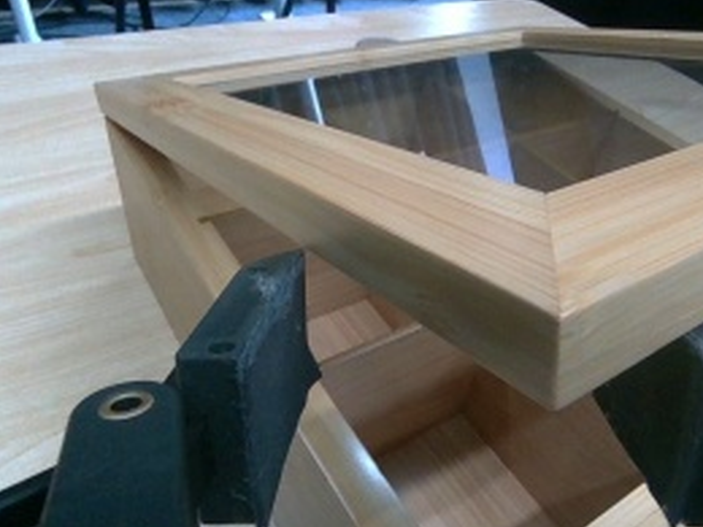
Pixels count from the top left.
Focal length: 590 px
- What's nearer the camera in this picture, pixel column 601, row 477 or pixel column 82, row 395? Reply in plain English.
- Pretty sure it's pixel column 601, row 477.
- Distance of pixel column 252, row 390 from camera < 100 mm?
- Yes
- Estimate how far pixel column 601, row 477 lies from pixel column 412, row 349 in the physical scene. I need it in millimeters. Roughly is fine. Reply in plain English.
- About 67 mm apart.
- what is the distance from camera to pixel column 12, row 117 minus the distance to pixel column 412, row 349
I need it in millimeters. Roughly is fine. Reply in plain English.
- About 197 mm further away.
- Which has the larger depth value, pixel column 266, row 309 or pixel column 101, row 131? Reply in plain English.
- Looks like pixel column 101, row 131.
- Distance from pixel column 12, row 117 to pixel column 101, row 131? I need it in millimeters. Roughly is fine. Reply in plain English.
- They're about 54 mm apart.
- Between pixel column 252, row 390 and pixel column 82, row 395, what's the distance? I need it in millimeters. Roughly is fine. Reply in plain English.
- Somewhere around 180 mm.
